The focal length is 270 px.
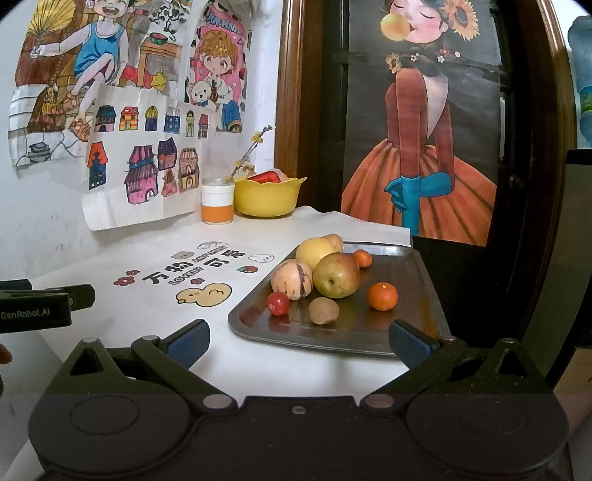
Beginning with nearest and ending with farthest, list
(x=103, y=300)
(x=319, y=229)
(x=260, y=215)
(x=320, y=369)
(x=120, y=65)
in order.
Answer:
1. (x=320, y=369)
2. (x=103, y=300)
3. (x=120, y=65)
4. (x=319, y=229)
5. (x=260, y=215)

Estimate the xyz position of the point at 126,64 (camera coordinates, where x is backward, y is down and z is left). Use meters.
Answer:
(-0.342, -0.349, 0.314)

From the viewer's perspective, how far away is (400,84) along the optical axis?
81.1 cm

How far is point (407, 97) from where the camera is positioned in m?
0.821

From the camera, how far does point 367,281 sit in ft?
1.174

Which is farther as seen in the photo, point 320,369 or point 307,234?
point 307,234

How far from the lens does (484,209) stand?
0.854 meters

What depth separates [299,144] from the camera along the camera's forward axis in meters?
0.801

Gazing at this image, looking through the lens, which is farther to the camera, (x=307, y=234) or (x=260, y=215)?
(x=260, y=215)

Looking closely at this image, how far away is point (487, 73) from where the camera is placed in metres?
0.682

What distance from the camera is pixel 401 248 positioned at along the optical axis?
45.0 centimetres

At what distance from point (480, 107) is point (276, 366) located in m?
1.068

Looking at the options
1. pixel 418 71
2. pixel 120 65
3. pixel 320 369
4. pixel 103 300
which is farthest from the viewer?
pixel 418 71

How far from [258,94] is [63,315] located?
85.4 cm

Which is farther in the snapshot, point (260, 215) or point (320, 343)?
point (260, 215)

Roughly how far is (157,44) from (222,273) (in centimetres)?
48.5

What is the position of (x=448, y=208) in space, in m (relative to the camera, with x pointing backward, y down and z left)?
(-0.901, -0.169, -0.548)

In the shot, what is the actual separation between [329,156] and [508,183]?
2.299 feet

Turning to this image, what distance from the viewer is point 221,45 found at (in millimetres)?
554

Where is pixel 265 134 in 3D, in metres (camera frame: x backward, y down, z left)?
(-0.821, -0.384, 0.104)

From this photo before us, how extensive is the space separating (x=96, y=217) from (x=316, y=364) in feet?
1.366

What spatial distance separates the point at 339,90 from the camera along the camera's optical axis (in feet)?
2.911

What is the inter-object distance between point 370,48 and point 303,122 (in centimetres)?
43.4
